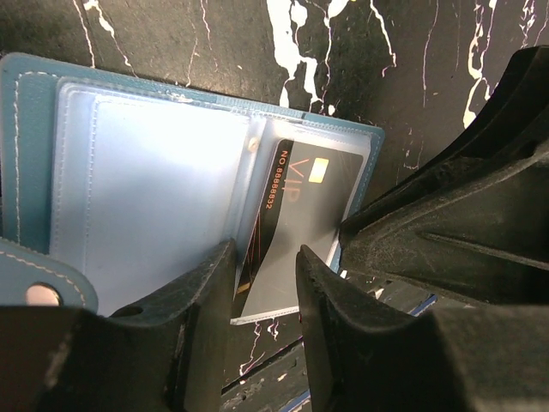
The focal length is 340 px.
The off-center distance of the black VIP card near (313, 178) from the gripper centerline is 1 inch right.
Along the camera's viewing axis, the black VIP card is 6 inches out.
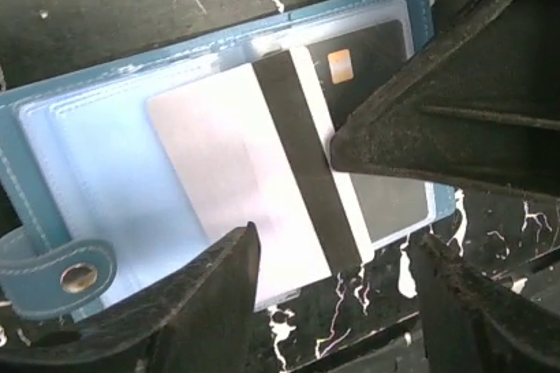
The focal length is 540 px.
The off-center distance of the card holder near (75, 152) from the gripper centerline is 3 inches left.
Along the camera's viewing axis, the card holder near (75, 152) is 6 inches out.
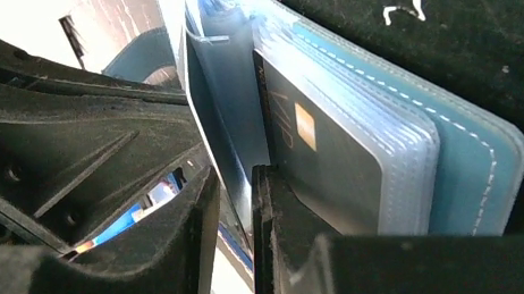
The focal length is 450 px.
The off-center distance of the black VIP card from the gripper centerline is 1 inch right.
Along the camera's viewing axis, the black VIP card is 4 inches out.
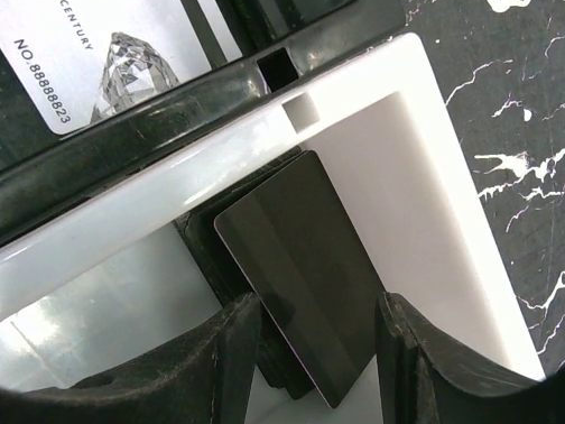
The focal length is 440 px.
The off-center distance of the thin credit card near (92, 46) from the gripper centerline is 3 inches left.
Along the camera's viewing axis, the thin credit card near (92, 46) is 5 inches out.
